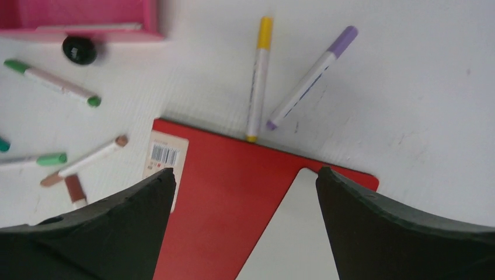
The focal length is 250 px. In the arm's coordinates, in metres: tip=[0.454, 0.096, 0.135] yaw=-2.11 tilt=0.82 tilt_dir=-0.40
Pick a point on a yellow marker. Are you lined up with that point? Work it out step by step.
Yellow marker: pixel (267, 20)
Spot straight below the gripper: (262, 152)
Offset right in the image: about 0.004 m
Offset up in the image: about 0.128 m
Image right, in the arm's axes = (cos(yaw), sin(yaw)) = (cos(-2.11), sin(-2.11)) = (-0.513, -0.858)
Image up, in the arm's axes = (-sin(yaw), cos(yaw)) = (0.858, -0.513)
Move = offset right * image right + offset up * image up = 0.004 * (-0.513, -0.858) + 0.128 * (0.858, -0.513) = (0.108, -0.069) m
New position = tip + move = (0.454, 0.096) + (0.108, -0.069) = (0.562, 0.027) m
Length of the move = sqrt(0.108^2 + (-0.069)^2) = 0.128 m
Lined up (within 0.02 m)? 0.128 >= 0.02, so no
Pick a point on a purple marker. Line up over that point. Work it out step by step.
Purple marker: pixel (344, 40)
Spot straight below the gripper: (262, 152)
Offset right in the image: about 0.076 m
Offset up in the image: about 0.106 m
Image right, in the arm's axes = (cos(yaw), sin(yaw)) = (cos(-2.11), sin(-2.11)) = (-0.513, -0.858)
Image up, in the arm's axes = (-sin(yaw), cos(yaw)) = (0.858, -0.513)
Move = offset right * image right + offset up * image up = 0.076 * (-0.513, -0.858) + 0.106 * (0.858, -0.513) = (0.052, -0.120) m
New position = tip + move = (0.454, 0.096) + (0.052, -0.120) = (0.506, -0.024) m
Length of the move = sqrt(0.052^2 + (-0.120)^2) = 0.131 m
Lined up already (within 0.02 m)? 0.131 >= 0.02, so no
